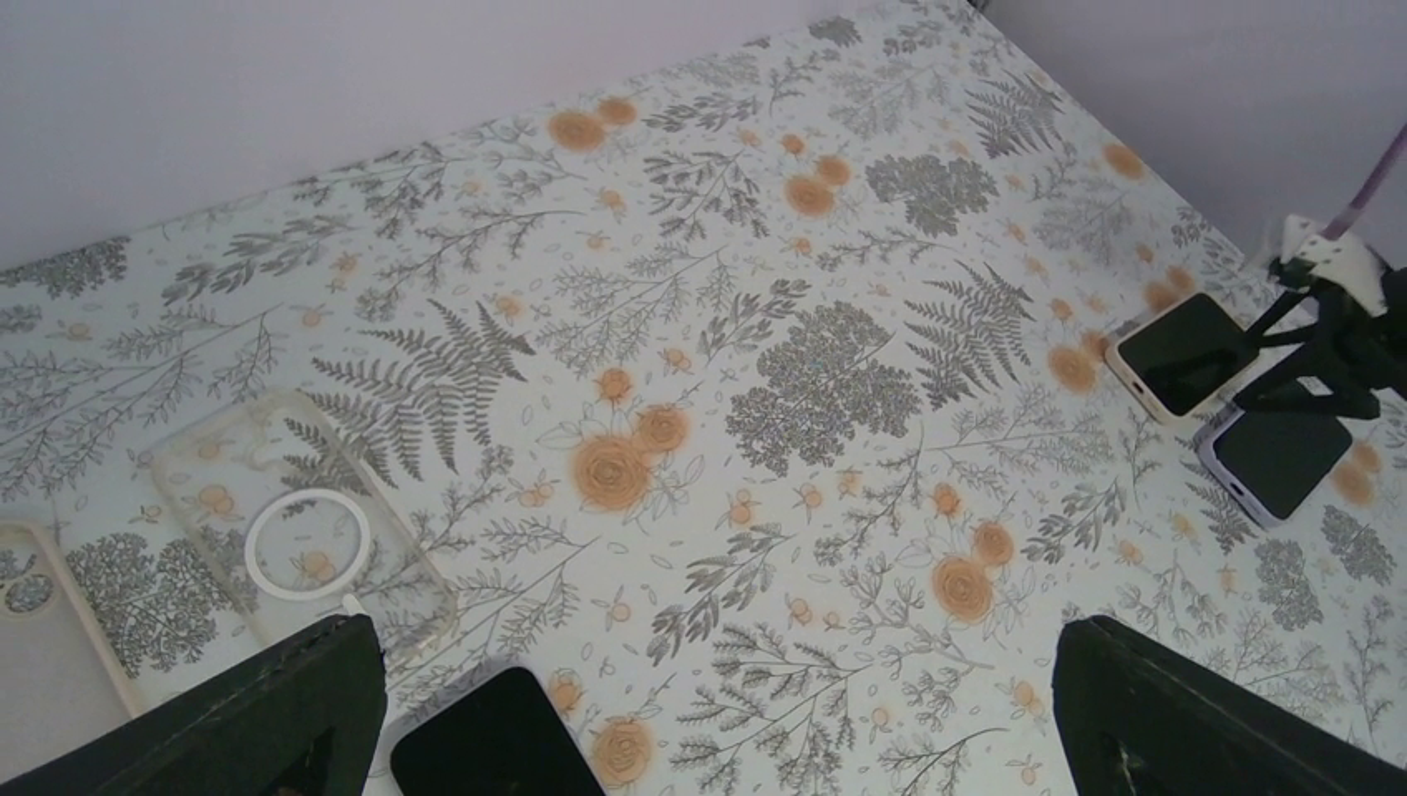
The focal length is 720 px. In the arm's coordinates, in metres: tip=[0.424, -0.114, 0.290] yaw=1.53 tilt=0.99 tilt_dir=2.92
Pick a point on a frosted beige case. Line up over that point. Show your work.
Frosted beige case: at (65, 689)
Going straight down, the gripper lands at: (561, 766)
Gap right in the image ~ -0.205 m
Gap up in the image ~ 0.026 m
Image right, in the arm's axes = (cos(yaw), sin(yaw)) = (cos(1.53), sin(1.53)) = (0.041, 0.999)
Image up, in the arm's axes = (-sin(yaw), cos(yaw)) = (-0.999, 0.041)
Move = gap right * image right + gap up * image up = -0.205 * (0.041, 0.999) + 0.026 * (-0.999, 0.041) = (-0.034, -0.204) m
New position = tip + move = (0.424, -0.114) + (-0.034, -0.204) = (0.390, -0.318) m
Distance to move = sqrt((-0.034)**2 + (-0.204)**2) = 0.207 m
Lined up before moving (within 0.02 m)? 0.207 >= 0.02, so no
